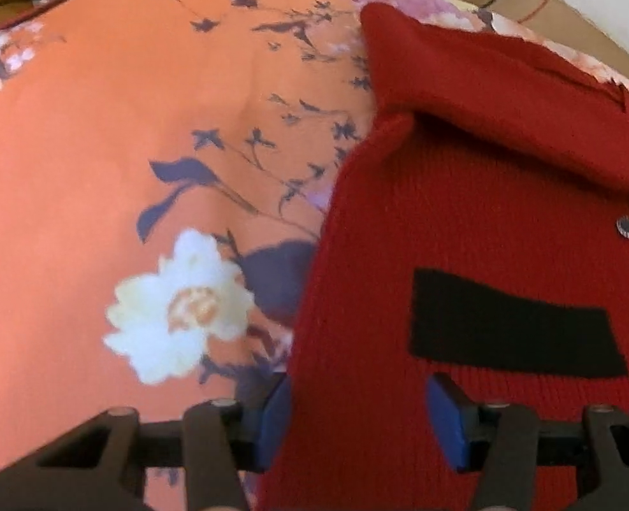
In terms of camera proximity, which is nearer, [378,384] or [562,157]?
[378,384]

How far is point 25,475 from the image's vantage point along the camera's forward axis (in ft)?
0.209

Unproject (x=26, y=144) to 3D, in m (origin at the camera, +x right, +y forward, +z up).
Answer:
(-0.171, 0.238, 0.066)

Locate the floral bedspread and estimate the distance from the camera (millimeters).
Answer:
(34,207), 214 millimeters

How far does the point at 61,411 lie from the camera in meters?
0.162

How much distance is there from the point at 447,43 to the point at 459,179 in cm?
16.4

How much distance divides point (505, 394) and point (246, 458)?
0.438ft

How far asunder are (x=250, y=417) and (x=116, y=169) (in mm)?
182

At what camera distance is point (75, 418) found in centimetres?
16.2

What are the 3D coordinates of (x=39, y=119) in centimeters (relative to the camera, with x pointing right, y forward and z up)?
(-17.2, 25.0, 8.5)

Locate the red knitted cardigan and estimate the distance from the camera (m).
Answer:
(512, 258), 0.236 m

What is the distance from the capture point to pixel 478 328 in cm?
20.5

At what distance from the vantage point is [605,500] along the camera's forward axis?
0.054m

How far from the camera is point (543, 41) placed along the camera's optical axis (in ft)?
1.425

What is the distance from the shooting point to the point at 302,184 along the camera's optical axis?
25.6 cm

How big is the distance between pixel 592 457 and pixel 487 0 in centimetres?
61.9

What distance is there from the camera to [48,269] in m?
0.196

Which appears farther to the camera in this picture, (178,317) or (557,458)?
(178,317)

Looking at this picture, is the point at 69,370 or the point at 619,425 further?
the point at 69,370
